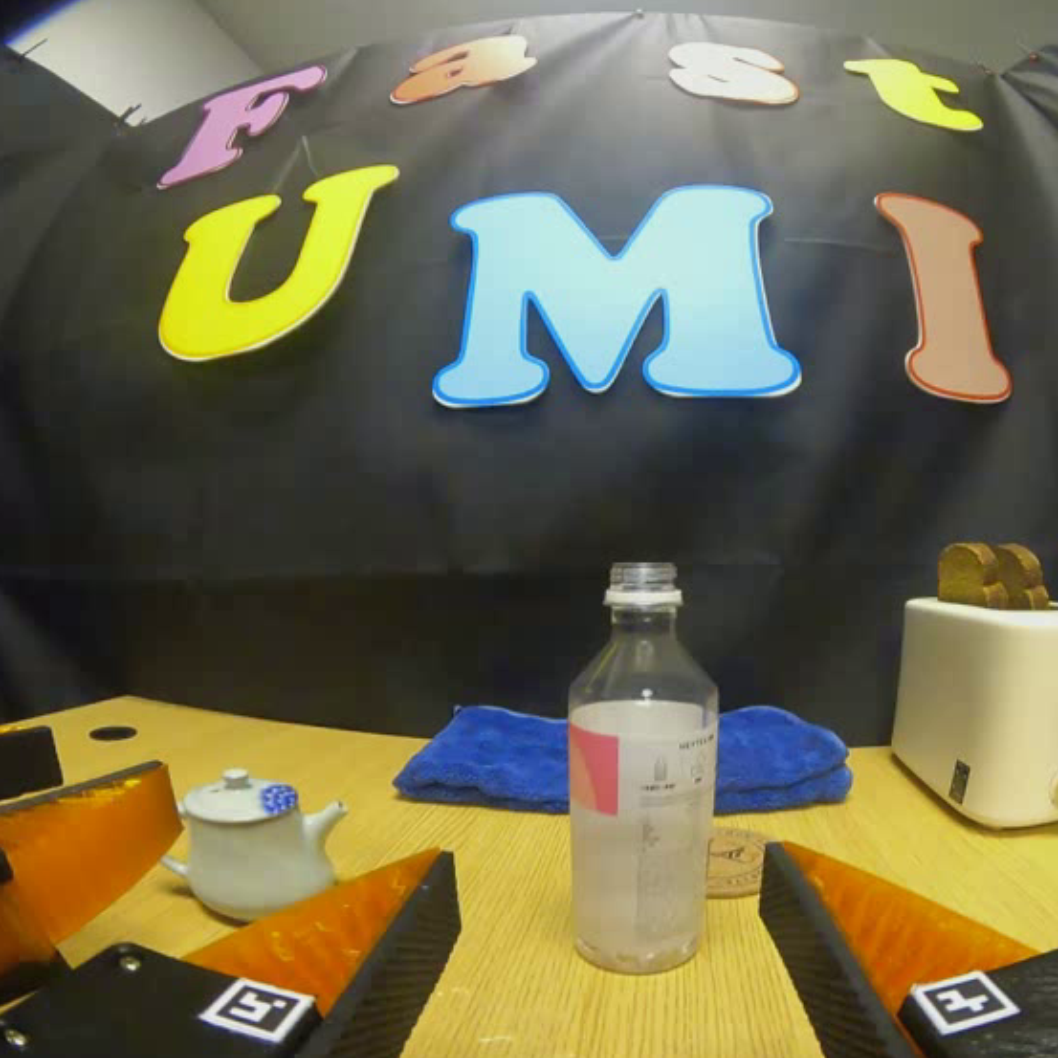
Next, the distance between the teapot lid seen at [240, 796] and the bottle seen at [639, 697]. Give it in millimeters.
199mm.
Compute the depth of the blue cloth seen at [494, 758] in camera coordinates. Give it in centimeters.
45.5cm.
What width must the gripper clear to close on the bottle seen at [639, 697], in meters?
0.053m.
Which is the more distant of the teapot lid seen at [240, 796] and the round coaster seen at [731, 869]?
The round coaster.
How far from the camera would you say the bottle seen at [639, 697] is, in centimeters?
20.9cm.
